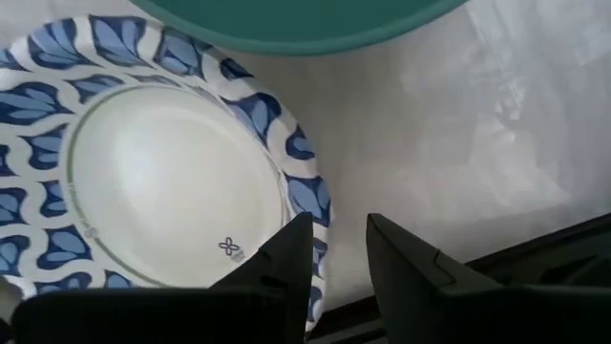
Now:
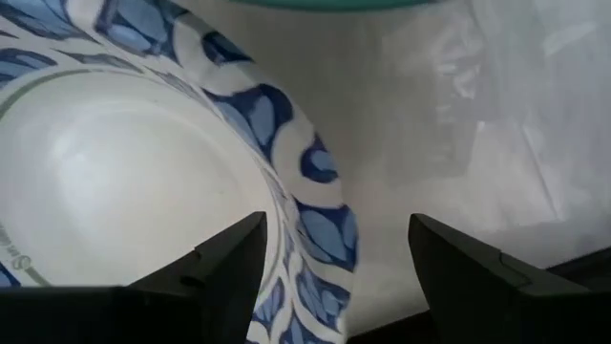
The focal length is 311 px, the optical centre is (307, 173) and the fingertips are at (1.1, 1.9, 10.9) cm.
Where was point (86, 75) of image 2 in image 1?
[142, 89]
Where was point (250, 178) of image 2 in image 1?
[257, 165]
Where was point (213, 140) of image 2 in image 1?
[229, 136]
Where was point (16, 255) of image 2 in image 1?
[88, 227]
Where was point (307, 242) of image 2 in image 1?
[295, 206]
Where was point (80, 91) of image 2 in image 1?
[136, 100]
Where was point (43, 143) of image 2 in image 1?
[110, 141]
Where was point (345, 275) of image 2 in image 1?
[321, 230]
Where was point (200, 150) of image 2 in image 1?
[220, 143]
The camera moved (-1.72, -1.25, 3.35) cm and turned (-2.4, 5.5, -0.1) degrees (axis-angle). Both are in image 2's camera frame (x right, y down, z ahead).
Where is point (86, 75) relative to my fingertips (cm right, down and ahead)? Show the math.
Same point in image 1: (142, 89)
Lens distortion: small, but there's too little parallax to triangulate reliably
Estimated depth: about 10.9 cm
Right of the camera: about -7.9 cm
Down from the camera: about -3.5 cm
Offset = (right, down, depth) - fingertips = (-7.9, -3.5, 10.9) - (1.1, 1.9, 10.9) = (-9.0, -5.4, 0.0) cm
Between the fingers? no
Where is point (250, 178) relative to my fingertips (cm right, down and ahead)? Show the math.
Same point in image 1: (257, 165)
Lens distortion: small
With the camera's turn undone = (257, 165) rotated by (2.4, -5.5, 0.1) degrees = (226, 152)
Parallax in y = 152 - 178 = -26 px
Pixels from centre = 152 - 173 = -21 px
Depth = (focal length * move down - pixels from centre * move ahead) / parallax = (311 * (-1.25) - (-21) * 3.35) / (-26) = (-388.75 - (-70.35)) / (-26) = -318.4 / (-26) = 12.2 cm
Right of the camera = (x - centre x) * depth / focal length = (250 - 307) * 12.2 / 311 = -2.2 cm
Down from the camera = (y - centre y) * depth / focal length = (178 - 173) * 12.2 / 311 = 0.2 cm
Offset = (right, down, depth) - fingertips = (-2.2, 0.2, 12.2) - (1.1, 1.9, 10.9) = (-3.3, -1.7, 1.3) cm
Between the fingers? no
